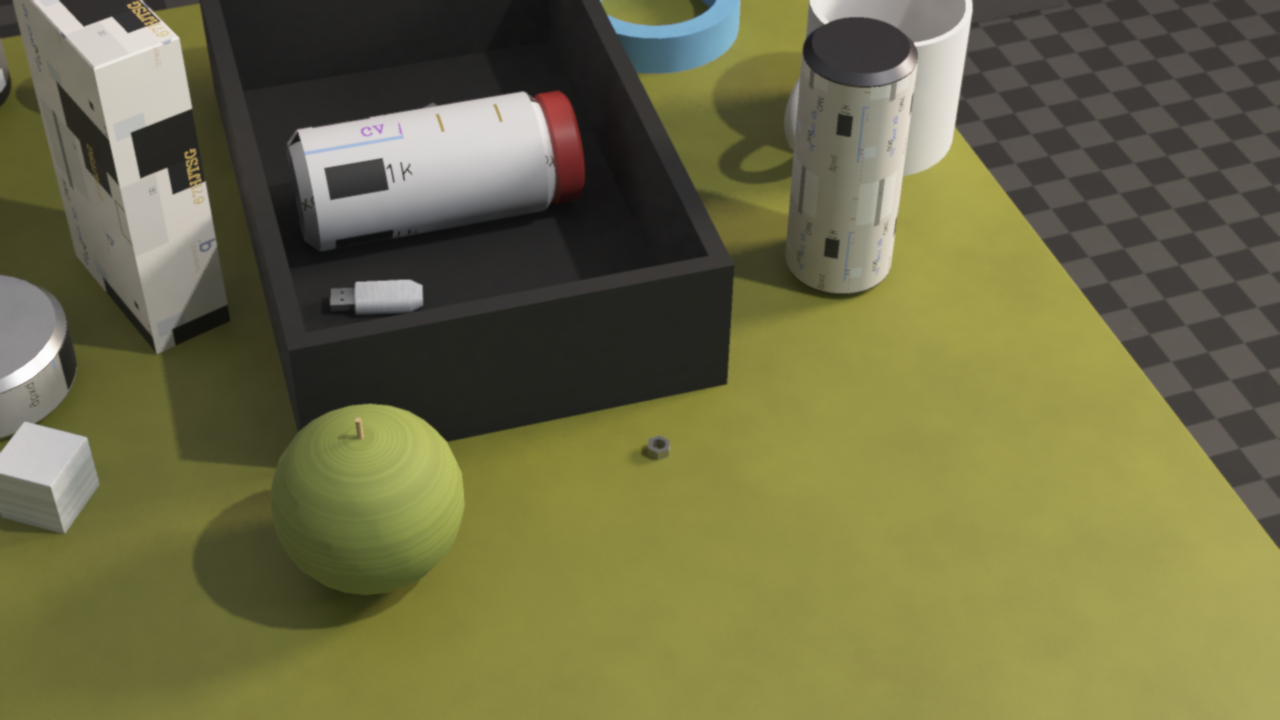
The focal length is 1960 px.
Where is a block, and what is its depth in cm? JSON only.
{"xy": [46, 477], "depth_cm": 83.6}
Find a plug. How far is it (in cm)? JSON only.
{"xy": [378, 297], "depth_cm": 94.8}
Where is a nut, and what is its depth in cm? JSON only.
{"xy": [658, 443], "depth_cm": 89.4}
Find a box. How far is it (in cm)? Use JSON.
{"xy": [127, 161], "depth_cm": 85.9}
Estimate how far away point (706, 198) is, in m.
1.026
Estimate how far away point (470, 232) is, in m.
0.999
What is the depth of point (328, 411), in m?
0.862
